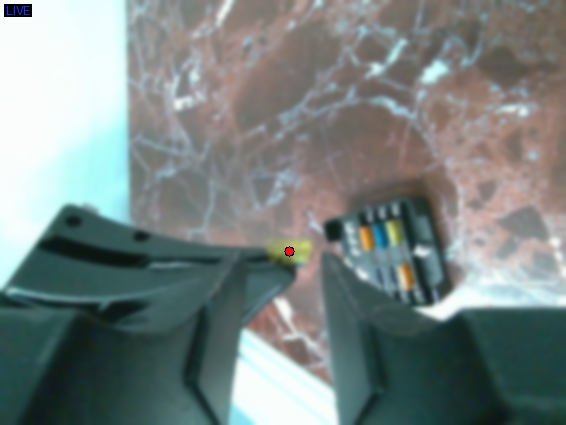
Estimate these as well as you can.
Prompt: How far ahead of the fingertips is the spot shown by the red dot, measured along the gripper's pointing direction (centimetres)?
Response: 0.6 cm

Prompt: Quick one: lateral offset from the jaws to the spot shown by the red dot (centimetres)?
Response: 0.8 cm right

